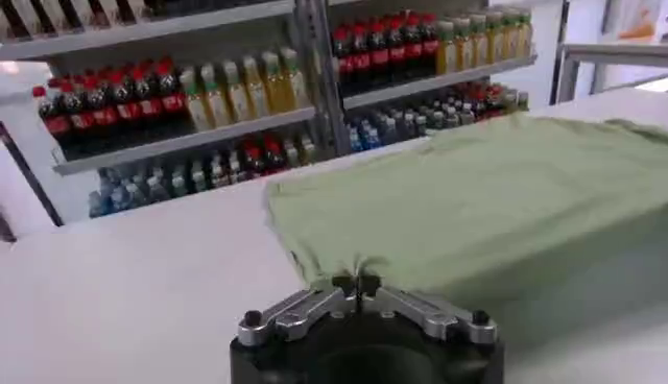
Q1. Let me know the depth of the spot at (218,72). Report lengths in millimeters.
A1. It's 1194 millimeters away.

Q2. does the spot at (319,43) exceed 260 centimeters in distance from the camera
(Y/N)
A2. N

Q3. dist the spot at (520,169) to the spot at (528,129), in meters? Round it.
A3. Around 0.16 meters.

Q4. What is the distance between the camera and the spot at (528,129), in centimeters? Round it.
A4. The camera is 56 centimeters from the spot at (528,129).

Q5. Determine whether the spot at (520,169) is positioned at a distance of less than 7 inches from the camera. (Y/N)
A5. N

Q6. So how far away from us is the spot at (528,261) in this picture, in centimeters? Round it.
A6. It's 30 centimeters away.

